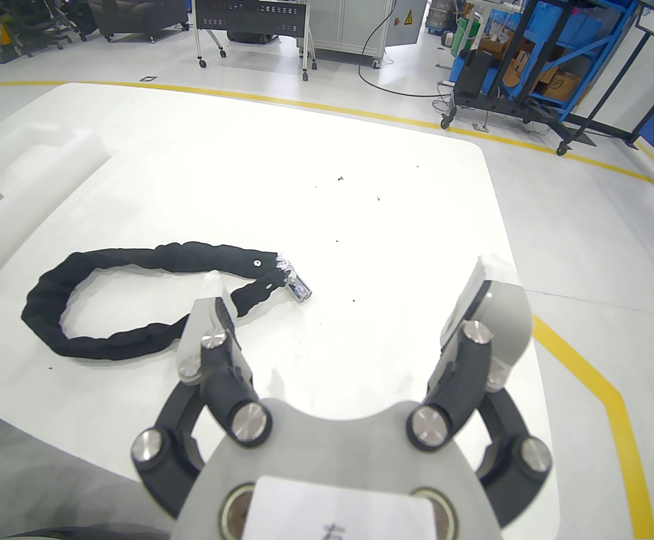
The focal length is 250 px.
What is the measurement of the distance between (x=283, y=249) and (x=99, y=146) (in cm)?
34.8

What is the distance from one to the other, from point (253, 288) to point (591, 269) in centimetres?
164.8

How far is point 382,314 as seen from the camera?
10.59 inches

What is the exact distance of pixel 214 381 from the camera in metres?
0.07

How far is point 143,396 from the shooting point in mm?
203

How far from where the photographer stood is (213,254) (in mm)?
270

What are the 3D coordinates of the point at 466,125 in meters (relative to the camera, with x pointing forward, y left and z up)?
(2.009, -1.092, 1.112)

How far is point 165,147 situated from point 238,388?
1.563 feet

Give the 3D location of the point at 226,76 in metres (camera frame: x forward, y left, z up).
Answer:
(2.309, 1.073, 1.797)

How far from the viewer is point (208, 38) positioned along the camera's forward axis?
315.6cm

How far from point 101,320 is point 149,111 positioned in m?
0.44

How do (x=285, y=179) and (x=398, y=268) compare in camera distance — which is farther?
(x=285, y=179)

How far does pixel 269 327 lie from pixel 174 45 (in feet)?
14.27

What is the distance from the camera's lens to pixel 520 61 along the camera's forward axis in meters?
2.07

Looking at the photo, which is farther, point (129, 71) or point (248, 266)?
point (129, 71)

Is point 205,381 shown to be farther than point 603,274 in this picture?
No

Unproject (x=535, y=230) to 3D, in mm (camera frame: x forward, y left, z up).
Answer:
(1306, -1086, 157)

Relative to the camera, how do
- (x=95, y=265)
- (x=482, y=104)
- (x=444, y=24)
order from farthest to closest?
(x=444, y=24)
(x=482, y=104)
(x=95, y=265)

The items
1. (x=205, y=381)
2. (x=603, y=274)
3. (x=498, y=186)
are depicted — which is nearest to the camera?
(x=205, y=381)

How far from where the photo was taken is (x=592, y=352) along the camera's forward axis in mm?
917

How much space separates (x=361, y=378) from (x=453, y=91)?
8.125 ft

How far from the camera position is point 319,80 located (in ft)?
7.96

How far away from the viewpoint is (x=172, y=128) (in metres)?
0.43
